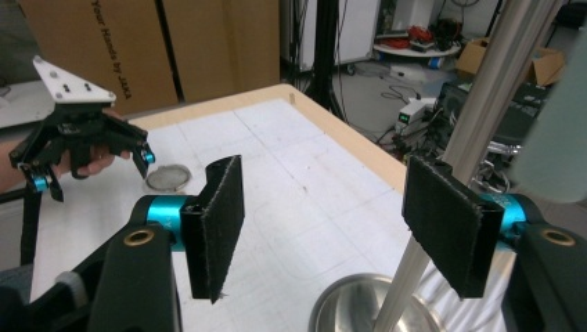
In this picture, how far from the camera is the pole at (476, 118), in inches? Looks like 6.0 in.
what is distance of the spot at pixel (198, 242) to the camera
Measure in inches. Depth: 2.7 in.
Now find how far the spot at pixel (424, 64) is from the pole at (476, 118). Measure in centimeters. Close to 300.7 cm.
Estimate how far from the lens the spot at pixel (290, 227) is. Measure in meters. 0.435 m.
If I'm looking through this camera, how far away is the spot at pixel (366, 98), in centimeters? Looks like 223.6 cm.
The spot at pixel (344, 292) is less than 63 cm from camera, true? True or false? True
